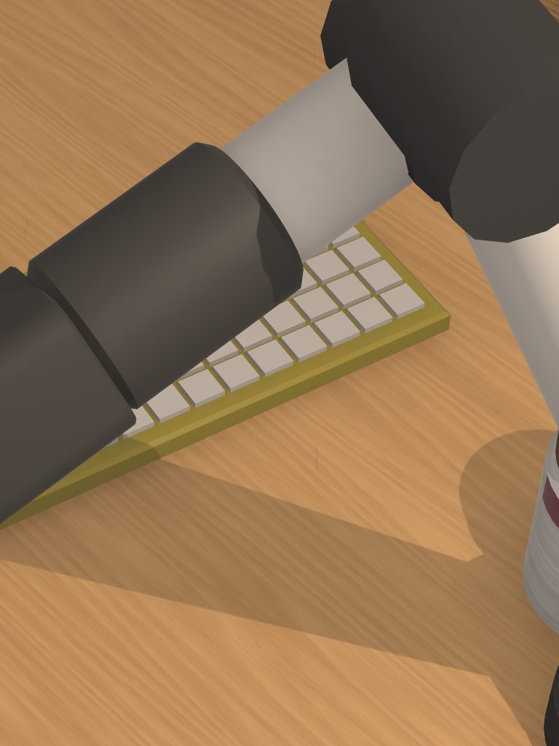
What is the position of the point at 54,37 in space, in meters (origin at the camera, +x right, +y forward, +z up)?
(-0.127, 1.155, 0.189)

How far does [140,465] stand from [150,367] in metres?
0.385

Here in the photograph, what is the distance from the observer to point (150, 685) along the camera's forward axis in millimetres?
865

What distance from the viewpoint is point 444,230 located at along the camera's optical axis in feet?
3.479

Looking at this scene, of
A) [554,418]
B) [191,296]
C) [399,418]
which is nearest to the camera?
[191,296]

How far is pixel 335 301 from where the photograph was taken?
3.290 feet

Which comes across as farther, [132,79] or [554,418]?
[132,79]

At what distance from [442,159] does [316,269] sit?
1.650 ft

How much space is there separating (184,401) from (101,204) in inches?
6.26

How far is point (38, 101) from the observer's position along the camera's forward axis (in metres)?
1.117

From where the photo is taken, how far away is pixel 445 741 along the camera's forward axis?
0.852m

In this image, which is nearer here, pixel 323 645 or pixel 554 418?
pixel 554 418

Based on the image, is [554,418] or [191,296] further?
[554,418]

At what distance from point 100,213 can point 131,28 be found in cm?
61.3

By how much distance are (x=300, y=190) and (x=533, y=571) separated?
357mm

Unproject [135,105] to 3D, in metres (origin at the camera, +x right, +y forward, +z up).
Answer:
(-0.079, 1.118, 0.146)

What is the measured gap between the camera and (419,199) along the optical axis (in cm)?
107.5

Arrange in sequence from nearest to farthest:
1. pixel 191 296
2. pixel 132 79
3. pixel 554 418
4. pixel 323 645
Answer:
pixel 191 296 < pixel 554 418 < pixel 323 645 < pixel 132 79

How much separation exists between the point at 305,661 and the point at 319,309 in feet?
0.638

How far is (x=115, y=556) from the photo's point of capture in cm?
91.0

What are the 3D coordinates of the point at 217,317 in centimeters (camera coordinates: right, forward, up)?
(-1.7, 56.4, 1.5)

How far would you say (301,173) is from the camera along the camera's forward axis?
56.8cm

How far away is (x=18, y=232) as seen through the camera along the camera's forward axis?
1.047 m
